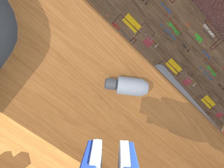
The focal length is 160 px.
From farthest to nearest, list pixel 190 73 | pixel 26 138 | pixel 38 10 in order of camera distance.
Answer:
pixel 190 73 → pixel 26 138 → pixel 38 10

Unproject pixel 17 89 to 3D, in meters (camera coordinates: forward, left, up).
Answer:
(0.195, 0.113, -0.006)

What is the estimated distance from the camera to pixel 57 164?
0.805 feet

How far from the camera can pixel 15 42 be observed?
170 millimetres

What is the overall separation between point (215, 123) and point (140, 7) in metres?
0.995

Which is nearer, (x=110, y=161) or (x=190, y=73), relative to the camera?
(x=110, y=161)

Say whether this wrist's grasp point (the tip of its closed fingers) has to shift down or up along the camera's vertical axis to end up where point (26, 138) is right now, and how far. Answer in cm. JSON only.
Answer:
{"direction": "down", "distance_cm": 2.7}

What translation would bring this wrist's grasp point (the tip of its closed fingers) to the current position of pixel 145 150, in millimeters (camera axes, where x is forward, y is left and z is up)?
(117, -49, -46)

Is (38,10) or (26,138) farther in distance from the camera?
(26,138)

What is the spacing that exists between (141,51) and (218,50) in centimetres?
46.8

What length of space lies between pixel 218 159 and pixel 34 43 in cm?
28.4

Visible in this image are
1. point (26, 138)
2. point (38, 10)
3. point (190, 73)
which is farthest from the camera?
point (190, 73)

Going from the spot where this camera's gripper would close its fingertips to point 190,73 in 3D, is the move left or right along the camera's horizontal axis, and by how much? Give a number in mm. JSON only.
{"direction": "right", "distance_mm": 510}

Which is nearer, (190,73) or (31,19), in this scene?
(31,19)

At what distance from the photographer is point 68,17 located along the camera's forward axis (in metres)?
0.162

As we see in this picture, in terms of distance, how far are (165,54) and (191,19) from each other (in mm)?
235

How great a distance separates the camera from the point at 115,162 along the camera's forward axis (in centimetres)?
24.1

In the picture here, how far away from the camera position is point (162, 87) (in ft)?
0.627

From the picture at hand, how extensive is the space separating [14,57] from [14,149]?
0.451 feet

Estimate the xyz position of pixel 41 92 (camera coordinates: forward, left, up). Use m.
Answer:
(0.197, 0.084, -0.011)

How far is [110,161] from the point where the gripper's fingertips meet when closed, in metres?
0.143

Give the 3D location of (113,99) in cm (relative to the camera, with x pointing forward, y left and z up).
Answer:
(19.9, -0.1, -1.9)

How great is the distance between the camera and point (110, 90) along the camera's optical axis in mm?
194

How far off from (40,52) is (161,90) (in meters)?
0.142

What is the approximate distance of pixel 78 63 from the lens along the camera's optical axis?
0.593 ft

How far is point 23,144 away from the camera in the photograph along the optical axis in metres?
0.231

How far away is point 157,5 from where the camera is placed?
90.9 cm
